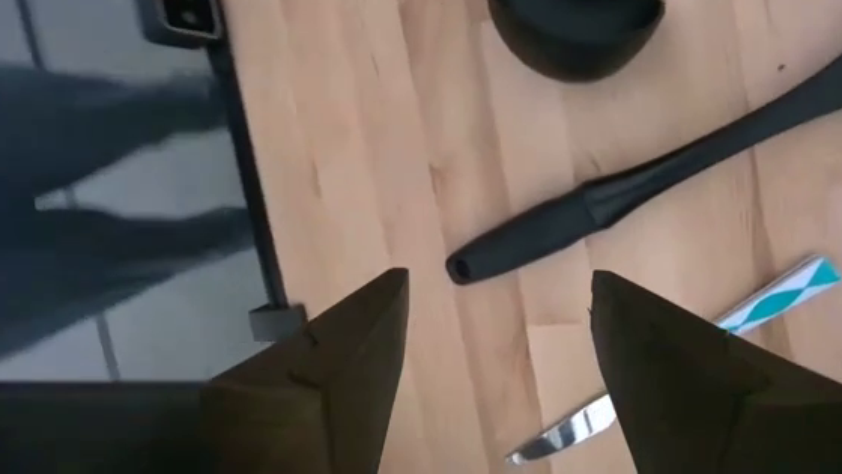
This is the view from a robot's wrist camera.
[INFO] TCP aim correction toward the knife seen at (778, 297): right: 0.150 m; down: 0.073 m
[INFO] distance camera to the knife seen at (778, 297): 0.245 m
